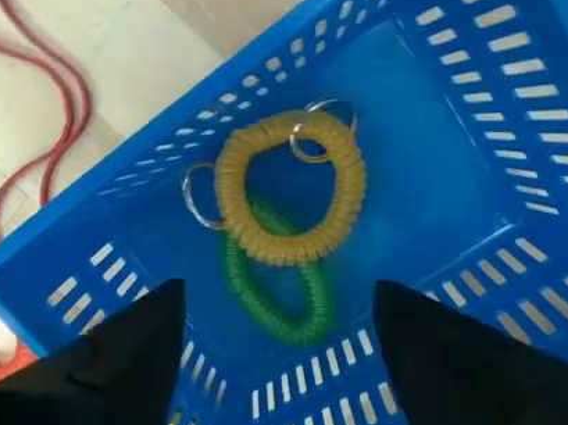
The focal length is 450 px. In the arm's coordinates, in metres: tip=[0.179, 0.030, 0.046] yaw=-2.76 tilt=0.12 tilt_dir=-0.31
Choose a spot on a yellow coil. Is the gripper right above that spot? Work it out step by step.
Yellow coil: pixel (275, 250)
Where the gripper would land: (283, 239)
Offset right in the picture ~ -0.003 m
Offset up in the picture ~ -0.004 m
Picture right, in the arm's axes = (cos(yaw), sin(yaw)) = (cos(-2.76), sin(-2.76)) = (-0.928, -0.372)
Picture up, in the arm's axes = (-sin(yaw), cos(yaw)) = (0.372, -0.928)
Move = offset right * picture right + offset up * picture up = -0.003 * (-0.928, -0.372) + (-0.004) * (0.372, -0.928) = (0.001, 0.005) m
New position = tip + move = (0.179, 0.030) + (0.001, 0.005) = (0.180, 0.035) m
Distance to move = sqrt(0.001**2 + 0.005**2) = 0.005 m
Lined up (within 0.02 m)? 0.005 < 0.02, so yes
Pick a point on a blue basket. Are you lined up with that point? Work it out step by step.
Blue basket: pixel (520, 220)
Where the gripper would land: (283, 239)
Offset right in the picture ~ 0.082 m
Offset up in the picture ~ 0.005 m
Picture right, in the arm's axes = (cos(yaw), sin(yaw)) = (cos(-2.76), sin(-2.76)) = (-0.928, -0.372)
Picture up, in the arm's axes = (-sin(yaw), cos(yaw)) = (0.372, -0.928)
Move = offset right * picture right + offset up * picture up = 0.082 * (-0.928, -0.372) + 0.005 * (0.372, -0.928) = (-0.074, -0.035) m
New position = tip + move = (0.179, 0.030) + (-0.074, -0.035) = (0.105, -0.005) m
Distance to move = sqrt((-0.074)**2 + (-0.035)**2) = 0.082 m
Lined up (within 0.02 m)? 0.082 >= 0.02, so no
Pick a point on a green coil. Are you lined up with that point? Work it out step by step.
Green coil: pixel (300, 329)
Where the gripper would land: (283, 239)
Offset right in the picture ~ 0.007 m
Offset up in the picture ~ -0.041 m
Picture right, in the arm's axes = (cos(yaw), sin(yaw)) = (cos(-2.76), sin(-2.76)) = (-0.928, -0.372)
Picture up, in the arm's axes = (-sin(yaw), cos(yaw)) = (0.372, -0.928)
Move = offset right * picture right + offset up * picture up = 0.007 * (-0.928, -0.372) + (-0.041) * (0.372, -0.928) = (-0.022, 0.035) m
New position = tip + move = (0.179, 0.030) + (-0.022, 0.035) = (0.157, 0.065) m
Distance to move = sqrt((-0.022)**2 + 0.035**2) = 0.041 m
Lined up (within 0.02 m)? 0.041 >= 0.02, so no
